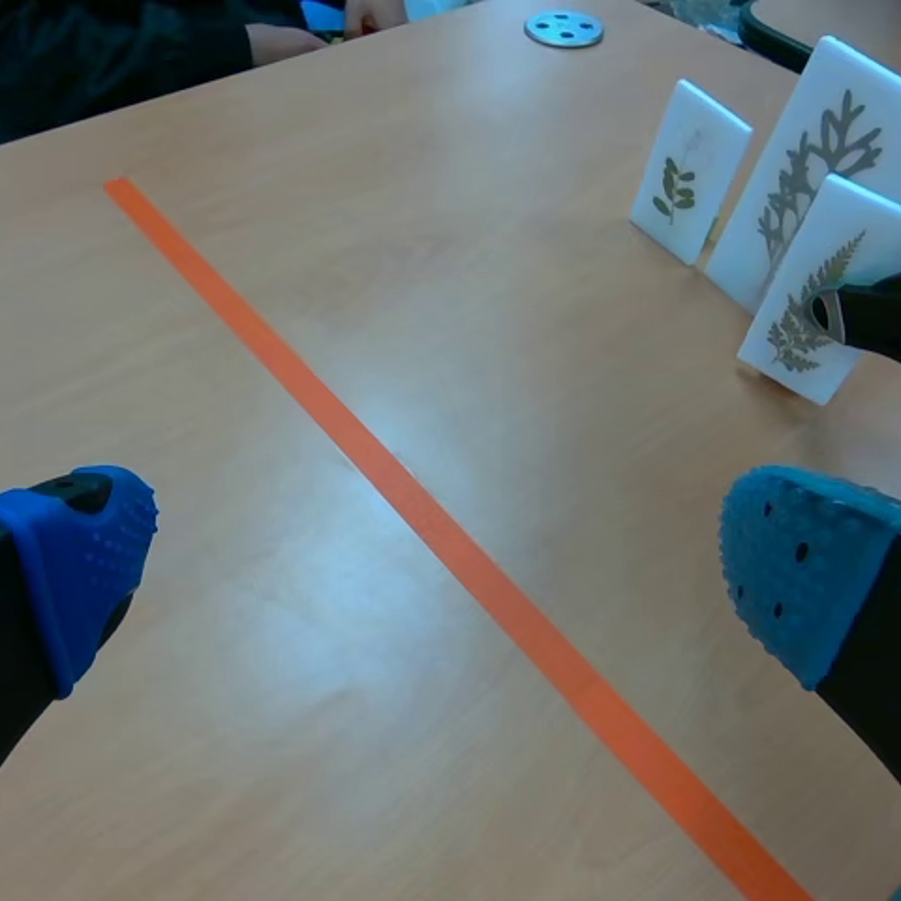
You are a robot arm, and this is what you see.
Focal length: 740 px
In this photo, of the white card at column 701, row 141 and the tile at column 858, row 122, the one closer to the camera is the tile.
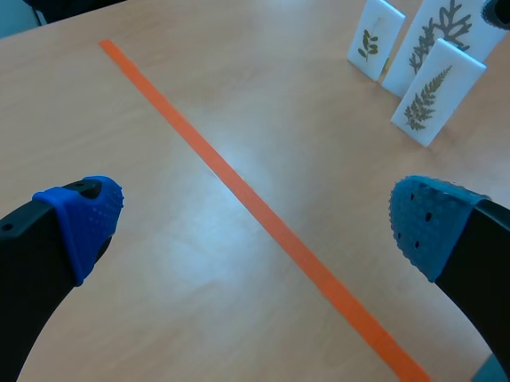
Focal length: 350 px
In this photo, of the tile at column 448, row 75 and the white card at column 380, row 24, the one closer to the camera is the tile.
